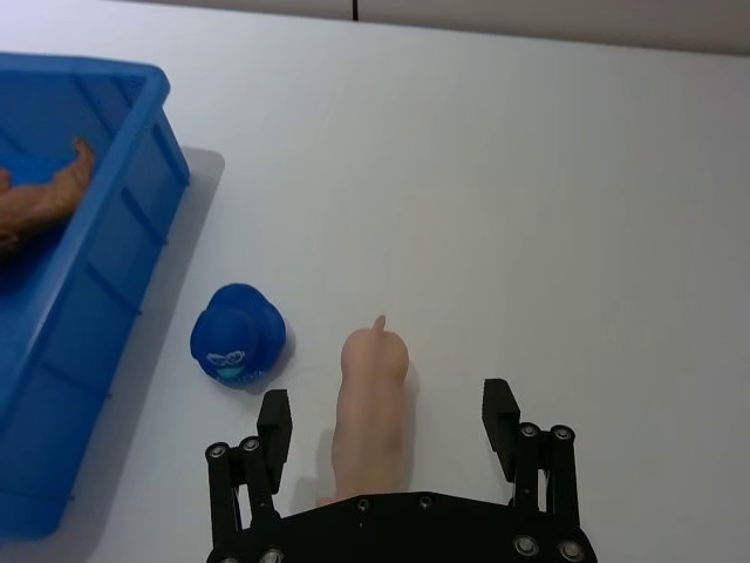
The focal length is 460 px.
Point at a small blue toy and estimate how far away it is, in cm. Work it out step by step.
Position in the image: (238, 339)
Endpoints: (212, 377), (265, 298)
Span in the image = sqrt((265 - 212)^2 + (377 - 298)^2) = 95 px
Physical span: about 4.6 cm
Distance = focal length * physical span / span in the image = 460 * 4.6 / 95 = 22.3 cm
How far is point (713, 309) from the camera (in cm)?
25.0
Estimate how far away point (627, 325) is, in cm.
24.7
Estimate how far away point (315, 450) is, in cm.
21.7
